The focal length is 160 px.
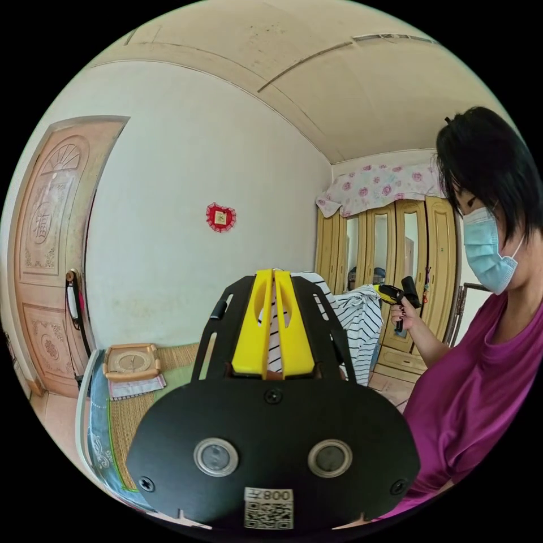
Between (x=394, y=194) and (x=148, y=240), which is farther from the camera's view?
(x=394, y=194)

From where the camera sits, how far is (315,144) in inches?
116.10

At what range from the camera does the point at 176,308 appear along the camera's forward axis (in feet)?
5.195

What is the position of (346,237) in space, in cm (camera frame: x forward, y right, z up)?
(289.2, 144.9, 78.0)

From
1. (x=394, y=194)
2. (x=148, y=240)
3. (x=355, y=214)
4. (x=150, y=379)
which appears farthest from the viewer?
(x=355, y=214)

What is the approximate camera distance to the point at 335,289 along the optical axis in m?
2.954

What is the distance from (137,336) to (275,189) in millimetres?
2782

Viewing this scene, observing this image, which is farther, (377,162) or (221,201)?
(377,162)

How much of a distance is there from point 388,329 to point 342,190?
286.2cm

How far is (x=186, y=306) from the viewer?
1673 mm

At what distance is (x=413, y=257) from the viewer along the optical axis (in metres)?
2.060

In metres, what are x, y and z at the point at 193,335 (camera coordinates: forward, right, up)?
(1.763, -0.996, -0.733)

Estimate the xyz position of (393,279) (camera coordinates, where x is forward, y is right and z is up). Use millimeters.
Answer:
(2267, 2073, -49)

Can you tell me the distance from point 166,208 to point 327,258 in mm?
2890

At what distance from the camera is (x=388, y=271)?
2350 millimetres

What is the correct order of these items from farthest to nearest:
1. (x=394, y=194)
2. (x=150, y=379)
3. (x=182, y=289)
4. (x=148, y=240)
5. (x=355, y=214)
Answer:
1. (x=355, y=214)
2. (x=394, y=194)
3. (x=182, y=289)
4. (x=148, y=240)
5. (x=150, y=379)

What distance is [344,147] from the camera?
9.414 feet

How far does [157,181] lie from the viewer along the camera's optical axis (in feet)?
3.954

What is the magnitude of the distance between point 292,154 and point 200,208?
2157mm

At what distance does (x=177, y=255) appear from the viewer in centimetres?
152.9

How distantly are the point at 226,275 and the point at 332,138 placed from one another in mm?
3730

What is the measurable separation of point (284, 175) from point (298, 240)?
123.0 cm

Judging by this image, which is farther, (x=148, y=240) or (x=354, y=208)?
(x=354, y=208)
